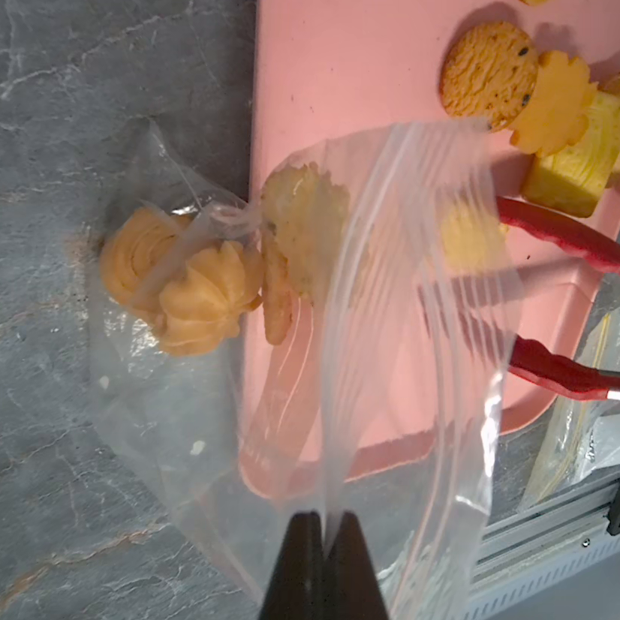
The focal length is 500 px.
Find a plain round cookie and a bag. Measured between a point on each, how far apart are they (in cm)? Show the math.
Plain round cookie: pixel (487, 79), depth ≈ 20.9 cm
Bag: pixel (217, 419), depth ≈ 24.3 cm
Offset across the image ≈ 18.6 cm
Depth offset = 24.3 - 20.9 = 3.4 cm
Distance = sqrt(offset across the image^2 + depth offset^2) = sqrt(18.6^2 + 3.4^2) = 18.9 cm
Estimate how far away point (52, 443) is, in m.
0.213
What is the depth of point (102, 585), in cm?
25.6
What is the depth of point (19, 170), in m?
0.167
